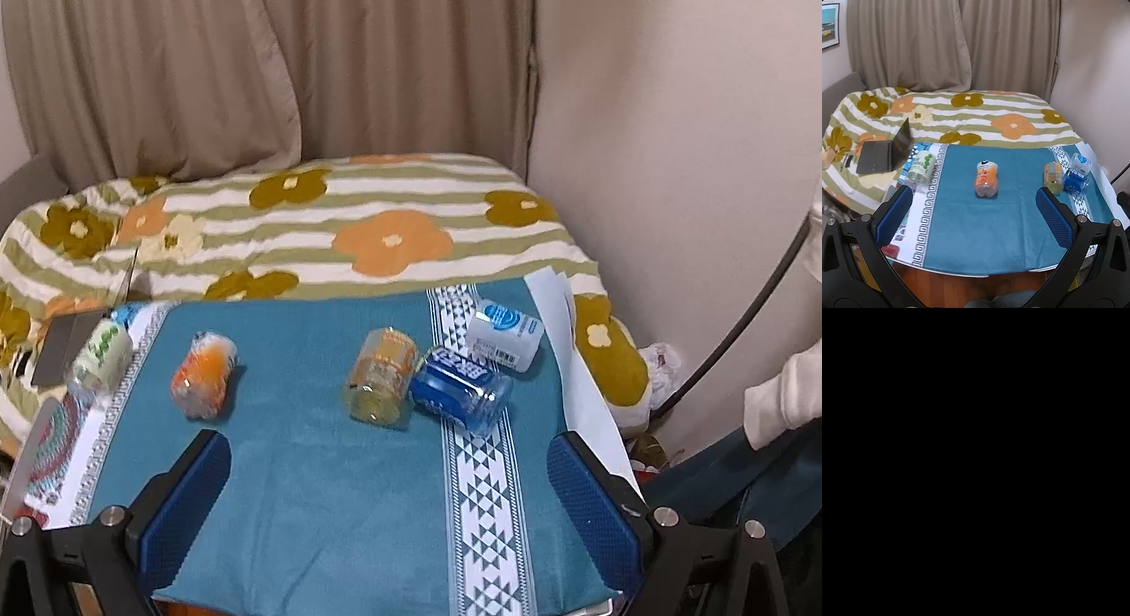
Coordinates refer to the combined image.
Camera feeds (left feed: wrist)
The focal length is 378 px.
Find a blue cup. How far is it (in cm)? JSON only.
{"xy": [459, 388], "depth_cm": 33.2}
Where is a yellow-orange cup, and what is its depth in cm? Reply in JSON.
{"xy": [382, 372], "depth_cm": 34.7}
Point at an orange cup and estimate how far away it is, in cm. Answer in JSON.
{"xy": [205, 375], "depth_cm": 35.9}
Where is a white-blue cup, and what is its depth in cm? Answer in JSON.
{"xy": [505, 333], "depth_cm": 37.8}
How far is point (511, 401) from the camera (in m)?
0.38
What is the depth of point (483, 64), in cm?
116.1
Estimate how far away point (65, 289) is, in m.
0.85
